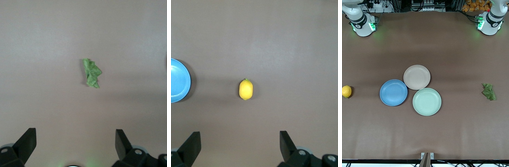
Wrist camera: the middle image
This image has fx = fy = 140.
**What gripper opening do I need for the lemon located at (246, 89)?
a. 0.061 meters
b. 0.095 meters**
a. 0.061 meters

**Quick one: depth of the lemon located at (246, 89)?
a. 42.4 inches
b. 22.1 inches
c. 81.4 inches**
b. 22.1 inches

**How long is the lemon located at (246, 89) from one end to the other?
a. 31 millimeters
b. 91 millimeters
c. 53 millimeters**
b. 91 millimeters

